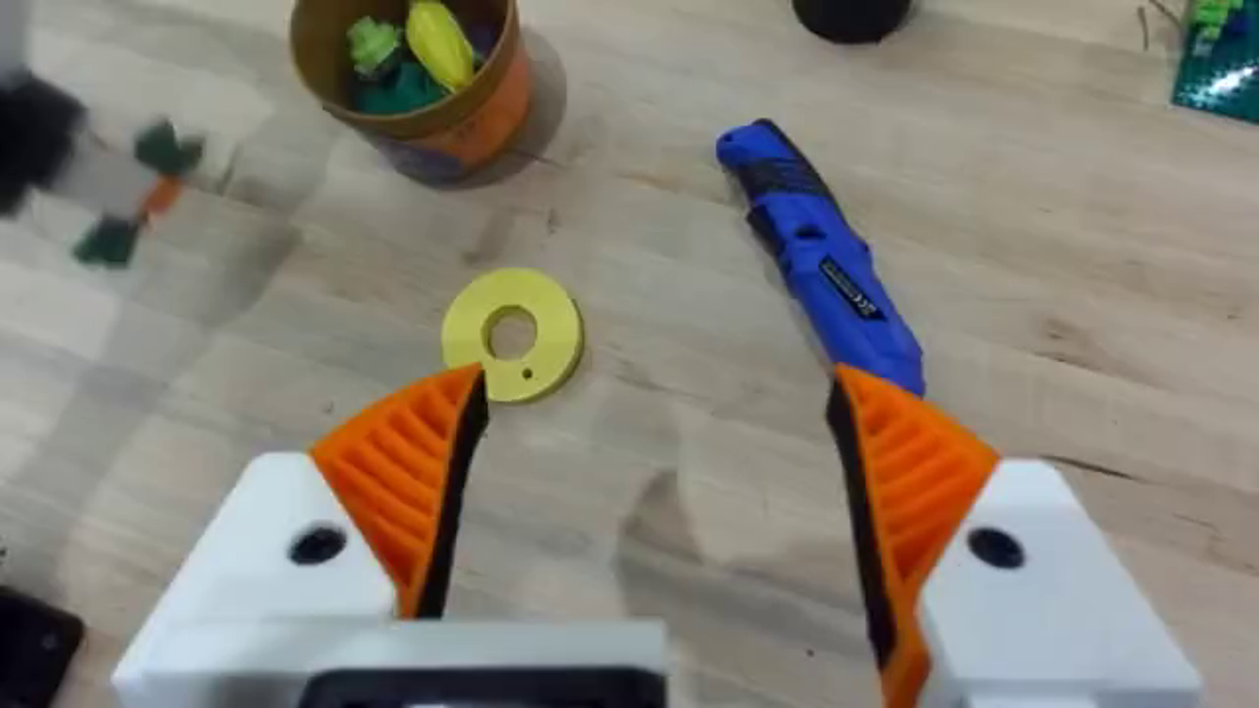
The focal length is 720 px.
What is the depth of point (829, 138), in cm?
49.3
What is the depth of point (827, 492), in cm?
43.6
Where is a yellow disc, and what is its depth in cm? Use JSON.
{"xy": [514, 288], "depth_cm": 46.9}
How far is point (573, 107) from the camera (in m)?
0.517
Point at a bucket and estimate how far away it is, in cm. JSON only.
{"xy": [439, 140], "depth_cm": 44.1}
